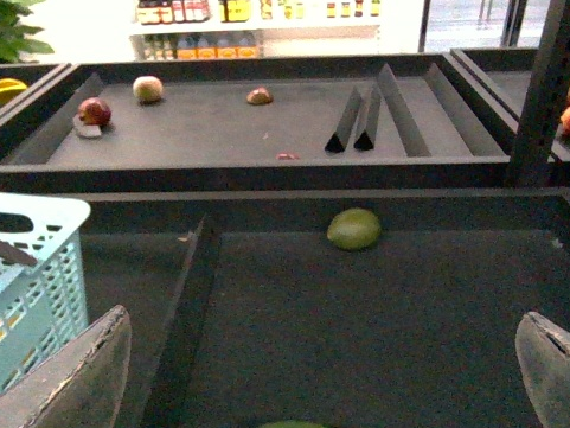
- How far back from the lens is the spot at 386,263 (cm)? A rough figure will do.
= 76
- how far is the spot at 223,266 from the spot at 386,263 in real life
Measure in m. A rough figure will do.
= 0.26
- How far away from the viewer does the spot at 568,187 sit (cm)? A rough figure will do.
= 83
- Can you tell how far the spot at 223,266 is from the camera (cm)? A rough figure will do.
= 76
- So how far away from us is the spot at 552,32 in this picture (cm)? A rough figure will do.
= 71
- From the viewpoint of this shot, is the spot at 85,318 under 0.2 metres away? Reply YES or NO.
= NO
